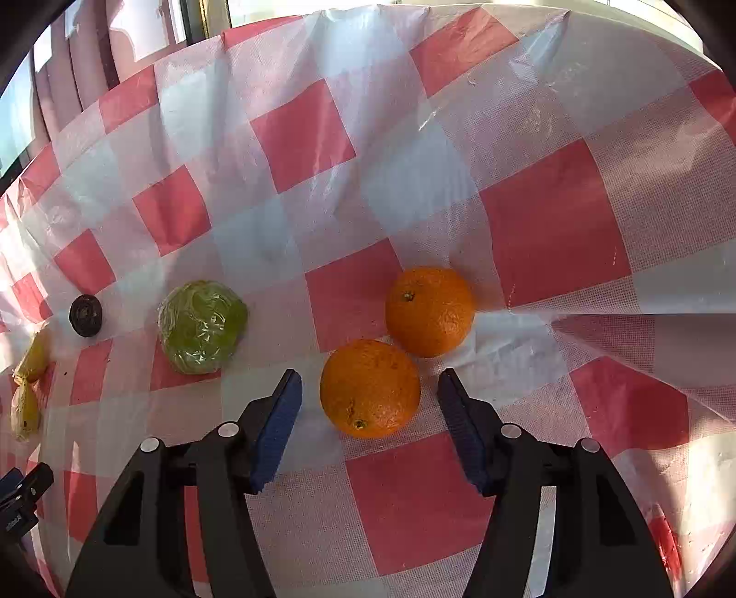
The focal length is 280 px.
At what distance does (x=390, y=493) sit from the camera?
97mm

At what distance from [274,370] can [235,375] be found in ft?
0.075

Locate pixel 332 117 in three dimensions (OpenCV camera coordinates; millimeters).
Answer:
(-21, -111, 139)

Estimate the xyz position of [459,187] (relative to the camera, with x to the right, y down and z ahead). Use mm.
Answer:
(42, -55, 119)

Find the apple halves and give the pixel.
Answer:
(27, 386)

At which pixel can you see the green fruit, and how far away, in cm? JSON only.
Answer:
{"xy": [201, 328], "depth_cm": 12.5}

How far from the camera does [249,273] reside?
17.6 centimetres

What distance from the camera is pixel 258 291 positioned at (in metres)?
0.170

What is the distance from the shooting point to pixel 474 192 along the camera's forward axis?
0.381 ft

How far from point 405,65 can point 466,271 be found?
0.409 ft

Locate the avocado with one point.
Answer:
(86, 315)

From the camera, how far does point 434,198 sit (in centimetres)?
12.9

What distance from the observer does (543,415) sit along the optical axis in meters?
0.108

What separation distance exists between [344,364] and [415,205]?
3.45 inches

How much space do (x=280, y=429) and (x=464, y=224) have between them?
116mm

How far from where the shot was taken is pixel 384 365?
0.096m

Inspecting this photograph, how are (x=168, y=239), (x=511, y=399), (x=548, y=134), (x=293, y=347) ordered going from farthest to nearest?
(x=168, y=239), (x=293, y=347), (x=511, y=399), (x=548, y=134)

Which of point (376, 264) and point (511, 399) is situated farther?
point (376, 264)

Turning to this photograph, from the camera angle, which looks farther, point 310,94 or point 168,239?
point 168,239

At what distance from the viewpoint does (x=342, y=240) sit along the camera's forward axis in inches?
6.53
